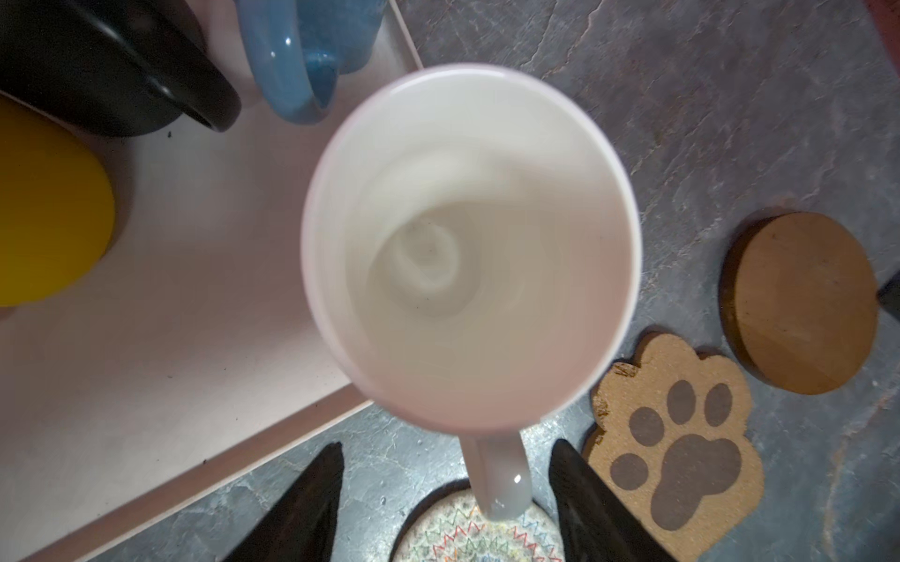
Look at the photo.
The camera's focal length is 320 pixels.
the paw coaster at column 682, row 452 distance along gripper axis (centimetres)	6.2
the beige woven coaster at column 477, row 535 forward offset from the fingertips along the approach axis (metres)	0.032
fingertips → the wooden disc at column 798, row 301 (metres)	0.250
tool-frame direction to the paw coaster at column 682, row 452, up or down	down
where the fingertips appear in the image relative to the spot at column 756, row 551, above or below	above
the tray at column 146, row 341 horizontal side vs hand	left
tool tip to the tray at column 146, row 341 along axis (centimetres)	6.5
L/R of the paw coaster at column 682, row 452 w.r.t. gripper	right
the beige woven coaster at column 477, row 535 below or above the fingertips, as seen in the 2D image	below
